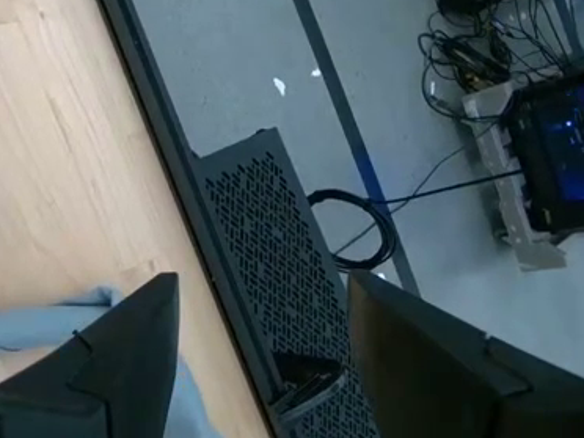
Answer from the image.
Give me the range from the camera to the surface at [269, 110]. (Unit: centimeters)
160.3 centimeters.

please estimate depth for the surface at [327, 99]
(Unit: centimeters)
About 177.0 centimeters from the camera.

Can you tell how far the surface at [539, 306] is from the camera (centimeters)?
Approximately 240.5 centimeters.

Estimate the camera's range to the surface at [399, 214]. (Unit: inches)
Somewhere near 75.4 inches.

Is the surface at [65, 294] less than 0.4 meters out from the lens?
Yes

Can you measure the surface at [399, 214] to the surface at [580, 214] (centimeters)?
67.9 centimeters

